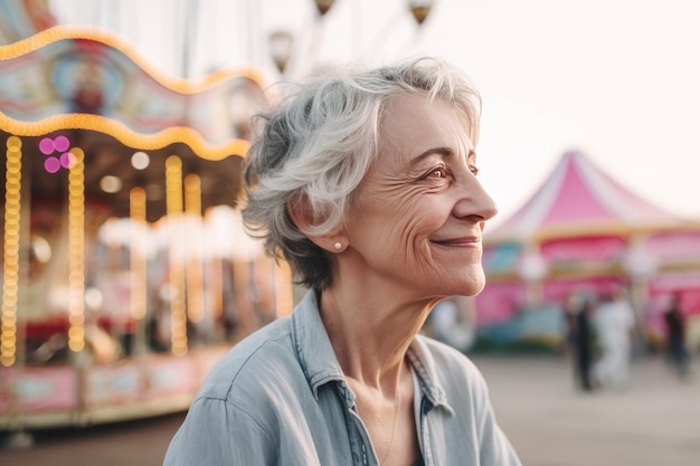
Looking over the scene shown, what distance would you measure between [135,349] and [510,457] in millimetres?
8678

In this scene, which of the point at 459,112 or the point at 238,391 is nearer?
the point at 238,391

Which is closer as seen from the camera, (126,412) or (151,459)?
(151,459)

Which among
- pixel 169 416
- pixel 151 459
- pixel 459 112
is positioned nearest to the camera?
pixel 459 112

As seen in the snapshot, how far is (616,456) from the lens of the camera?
19.3 feet

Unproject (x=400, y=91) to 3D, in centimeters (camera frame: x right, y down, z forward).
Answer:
(11, -29, 137)

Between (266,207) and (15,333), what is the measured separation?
8006mm

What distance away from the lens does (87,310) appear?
432 inches

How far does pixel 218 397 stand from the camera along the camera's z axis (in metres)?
1.16

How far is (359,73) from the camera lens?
1.44 metres

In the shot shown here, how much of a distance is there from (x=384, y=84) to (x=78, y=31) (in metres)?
6.81

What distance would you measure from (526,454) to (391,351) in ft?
16.7

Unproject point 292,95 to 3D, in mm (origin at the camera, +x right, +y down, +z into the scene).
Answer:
(-131, -312, 1504)

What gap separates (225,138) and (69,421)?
4.03 m

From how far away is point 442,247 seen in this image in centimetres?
133

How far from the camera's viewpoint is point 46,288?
33.2ft

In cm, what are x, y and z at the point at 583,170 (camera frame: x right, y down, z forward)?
(607, -163, 1723)

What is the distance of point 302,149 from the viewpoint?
4.60 feet

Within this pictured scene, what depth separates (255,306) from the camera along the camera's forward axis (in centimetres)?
1575

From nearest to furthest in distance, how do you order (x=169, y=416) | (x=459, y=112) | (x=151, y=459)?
(x=459, y=112)
(x=151, y=459)
(x=169, y=416)

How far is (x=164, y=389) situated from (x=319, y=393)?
777 cm

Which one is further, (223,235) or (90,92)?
(223,235)

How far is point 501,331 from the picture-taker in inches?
682
